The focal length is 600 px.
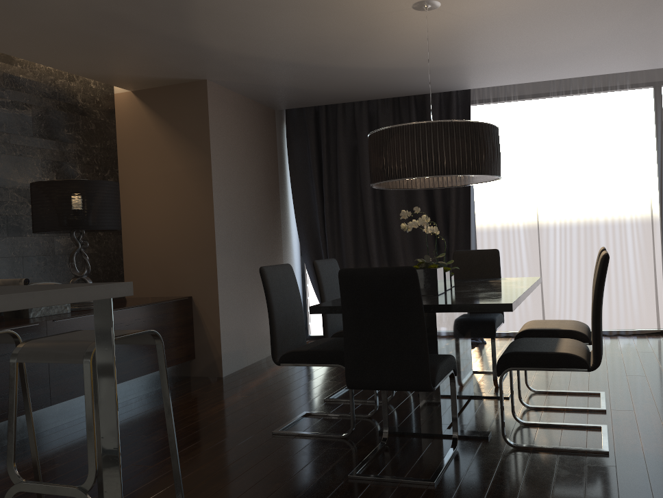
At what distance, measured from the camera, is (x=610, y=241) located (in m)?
5.76

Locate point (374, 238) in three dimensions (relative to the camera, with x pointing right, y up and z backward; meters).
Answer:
(0.45, 0.11, -6.26)

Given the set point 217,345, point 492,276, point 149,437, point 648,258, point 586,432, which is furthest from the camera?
point 648,258

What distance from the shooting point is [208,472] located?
303 cm

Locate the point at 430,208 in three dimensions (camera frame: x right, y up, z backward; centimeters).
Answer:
(104, 42, -626)

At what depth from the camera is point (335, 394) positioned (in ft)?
14.0

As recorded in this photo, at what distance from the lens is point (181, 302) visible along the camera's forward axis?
5167 mm

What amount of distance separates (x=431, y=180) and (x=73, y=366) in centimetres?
263

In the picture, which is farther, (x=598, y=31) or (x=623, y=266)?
(x=623, y=266)

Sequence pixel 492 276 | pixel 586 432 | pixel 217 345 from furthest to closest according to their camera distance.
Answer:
pixel 217 345 > pixel 492 276 > pixel 586 432

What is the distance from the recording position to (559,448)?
2.88 m

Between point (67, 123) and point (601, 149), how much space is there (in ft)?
15.9

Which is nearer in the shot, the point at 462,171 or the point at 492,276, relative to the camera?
the point at 462,171

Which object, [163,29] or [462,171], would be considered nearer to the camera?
[462,171]

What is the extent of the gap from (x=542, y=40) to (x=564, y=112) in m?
1.75

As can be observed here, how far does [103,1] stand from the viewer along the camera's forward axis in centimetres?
352

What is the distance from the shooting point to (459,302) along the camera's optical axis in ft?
9.41

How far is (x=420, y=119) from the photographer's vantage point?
20.4 feet

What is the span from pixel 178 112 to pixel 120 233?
1.20 m

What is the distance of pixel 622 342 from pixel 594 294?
3062 mm

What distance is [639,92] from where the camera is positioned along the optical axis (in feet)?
18.5

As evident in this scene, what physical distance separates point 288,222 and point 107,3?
11.1 feet

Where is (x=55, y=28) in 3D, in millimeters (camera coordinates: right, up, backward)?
(-1703, 1372, -3933)
